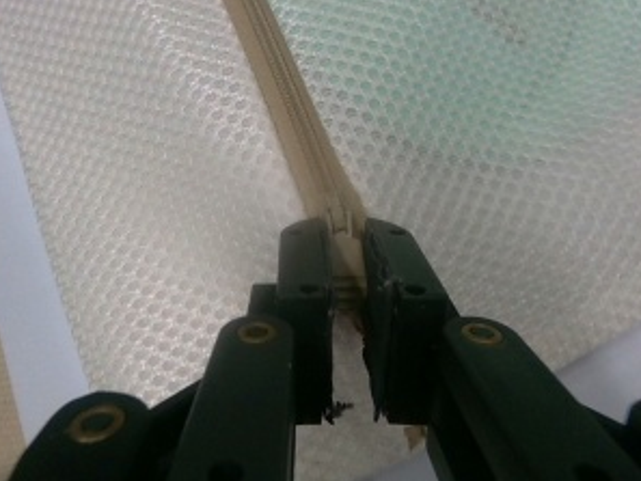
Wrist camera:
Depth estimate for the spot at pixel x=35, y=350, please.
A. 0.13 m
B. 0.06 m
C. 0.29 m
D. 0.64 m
A
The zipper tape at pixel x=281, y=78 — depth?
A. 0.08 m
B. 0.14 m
B
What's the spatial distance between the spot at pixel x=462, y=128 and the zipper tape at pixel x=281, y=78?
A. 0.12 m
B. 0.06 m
B
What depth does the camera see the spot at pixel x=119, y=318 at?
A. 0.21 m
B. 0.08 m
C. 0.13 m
C
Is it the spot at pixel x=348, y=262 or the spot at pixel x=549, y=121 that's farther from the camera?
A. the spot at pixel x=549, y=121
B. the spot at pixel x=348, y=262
A
